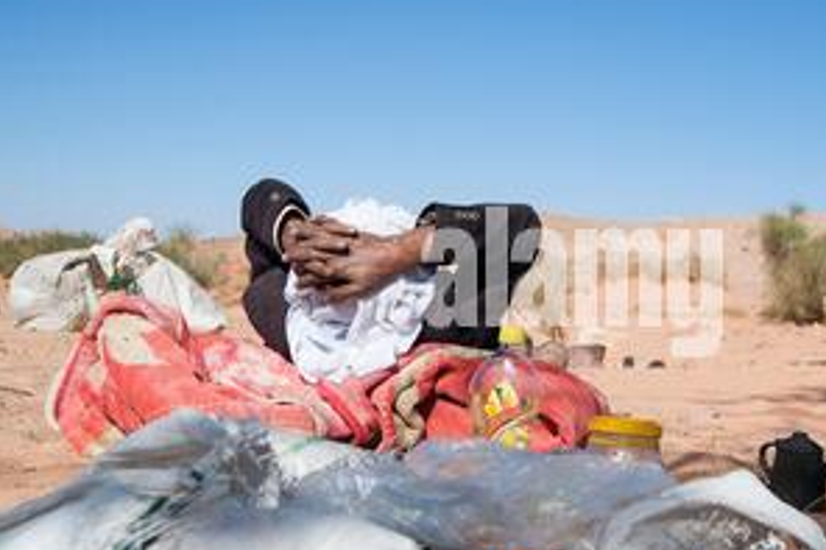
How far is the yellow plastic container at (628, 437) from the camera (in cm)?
259.2
